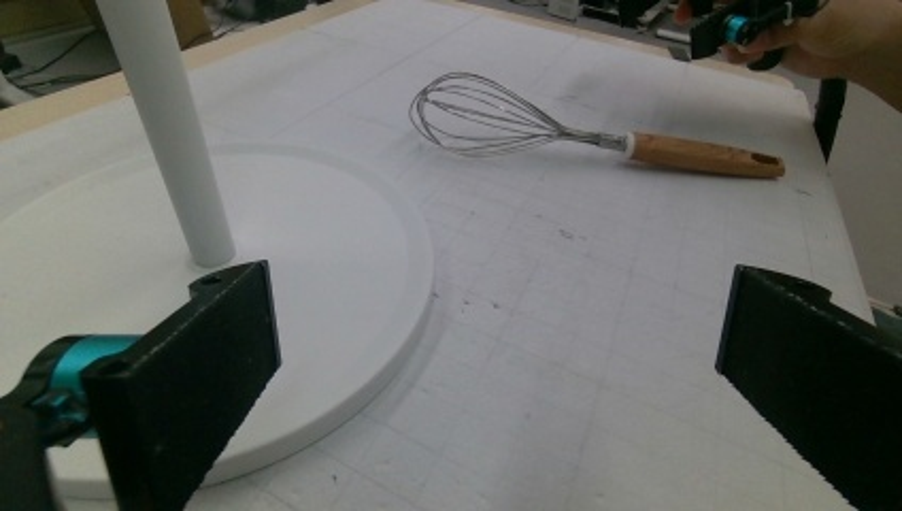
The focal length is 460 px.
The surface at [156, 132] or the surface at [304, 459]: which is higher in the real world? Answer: surface at [156, 132]
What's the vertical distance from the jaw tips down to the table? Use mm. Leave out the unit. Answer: 85
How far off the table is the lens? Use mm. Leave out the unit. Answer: 165
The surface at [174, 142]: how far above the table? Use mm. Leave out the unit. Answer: 72
